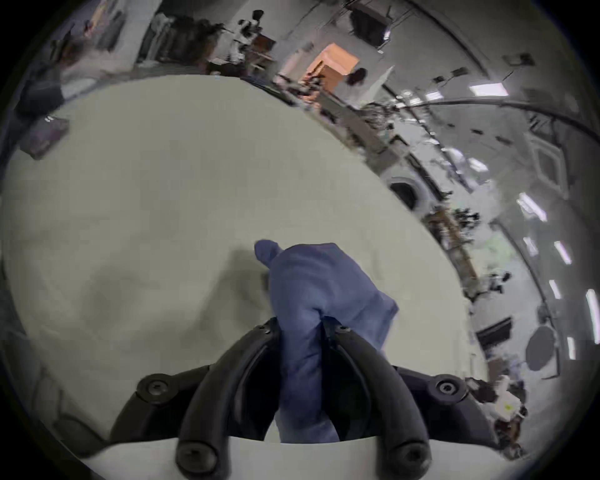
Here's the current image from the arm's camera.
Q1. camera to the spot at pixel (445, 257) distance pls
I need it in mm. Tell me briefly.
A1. Looks like 1043 mm.

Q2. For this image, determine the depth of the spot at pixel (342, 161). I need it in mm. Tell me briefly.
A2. 601 mm.

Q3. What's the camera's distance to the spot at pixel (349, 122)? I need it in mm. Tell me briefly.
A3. Roughly 1244 mm.

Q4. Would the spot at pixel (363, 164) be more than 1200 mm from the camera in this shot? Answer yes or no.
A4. no

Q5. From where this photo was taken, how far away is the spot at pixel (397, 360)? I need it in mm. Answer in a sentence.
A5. The spot at pixel (397, 360) sits about 241 mm away.

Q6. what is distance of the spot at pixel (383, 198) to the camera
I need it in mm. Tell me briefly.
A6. About 679 mm from the camera.

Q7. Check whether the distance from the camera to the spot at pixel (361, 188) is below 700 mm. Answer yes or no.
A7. yes

